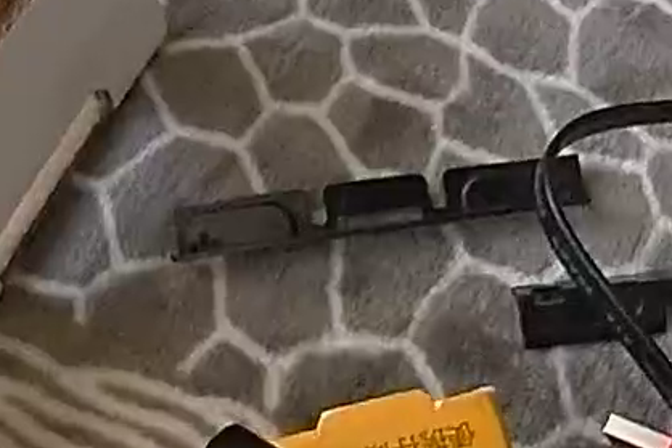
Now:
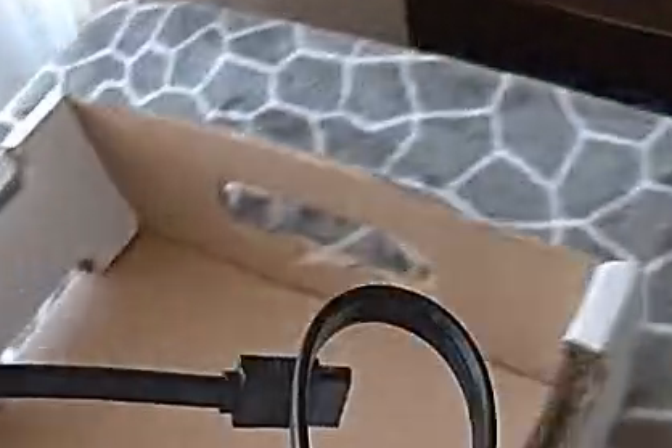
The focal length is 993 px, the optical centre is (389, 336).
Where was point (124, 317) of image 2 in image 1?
out of view
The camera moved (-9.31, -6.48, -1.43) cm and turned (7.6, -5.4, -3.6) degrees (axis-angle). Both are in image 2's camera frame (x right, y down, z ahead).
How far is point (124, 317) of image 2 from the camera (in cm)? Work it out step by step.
Match in image 1: out of view, so can't triangulate
Depth ≈ 30.9 cm
